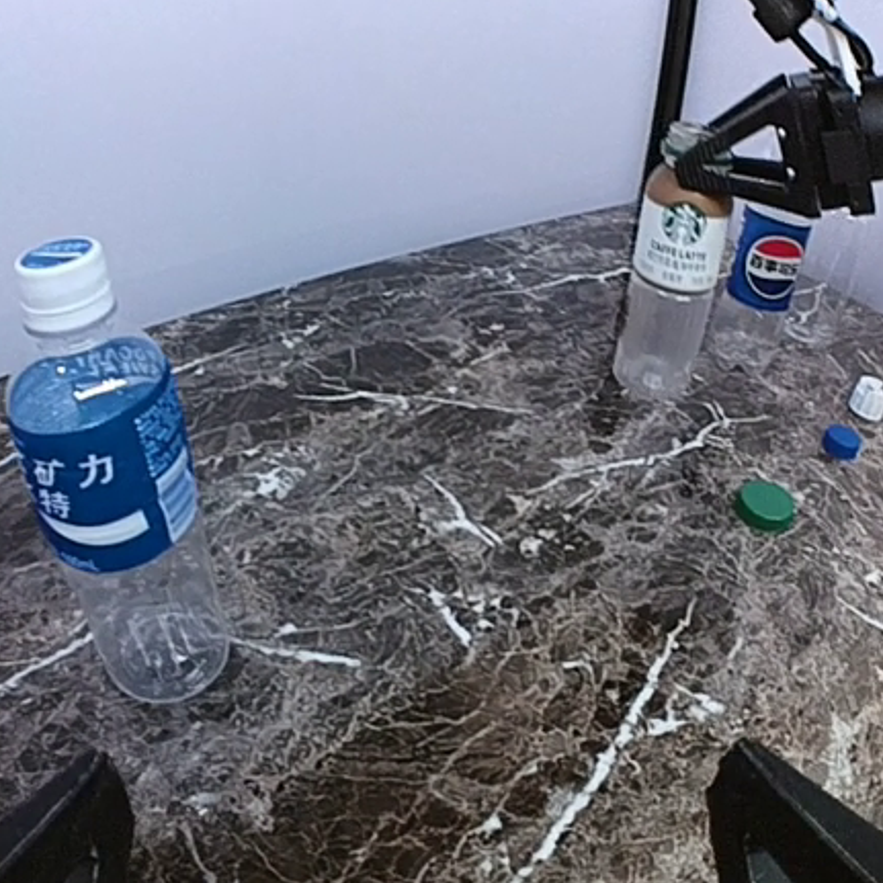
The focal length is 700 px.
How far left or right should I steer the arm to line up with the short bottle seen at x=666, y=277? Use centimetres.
14.3 cm right
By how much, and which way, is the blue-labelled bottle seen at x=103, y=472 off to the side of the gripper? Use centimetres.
10.3 cm left
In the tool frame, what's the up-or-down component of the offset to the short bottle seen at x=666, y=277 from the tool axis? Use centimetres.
0.9 cm up
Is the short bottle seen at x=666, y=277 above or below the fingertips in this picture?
above
